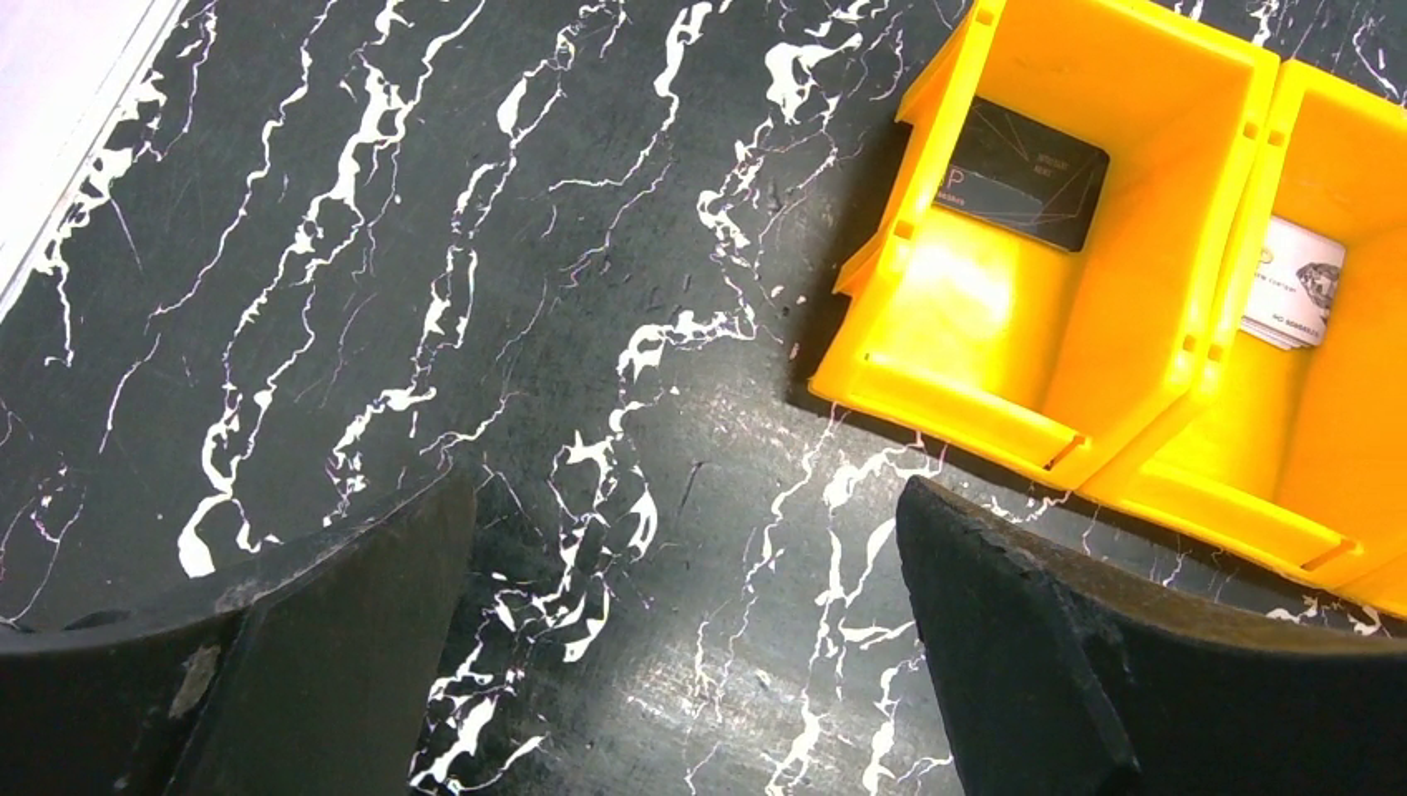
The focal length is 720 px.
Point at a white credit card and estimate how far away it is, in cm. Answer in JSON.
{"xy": [1301, 257], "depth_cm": 34.1}
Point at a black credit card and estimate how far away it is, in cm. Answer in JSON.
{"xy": [1027, 173], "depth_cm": 33.3}
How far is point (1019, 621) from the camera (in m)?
0.094
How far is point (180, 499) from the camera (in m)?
0.295
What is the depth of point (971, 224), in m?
0.330
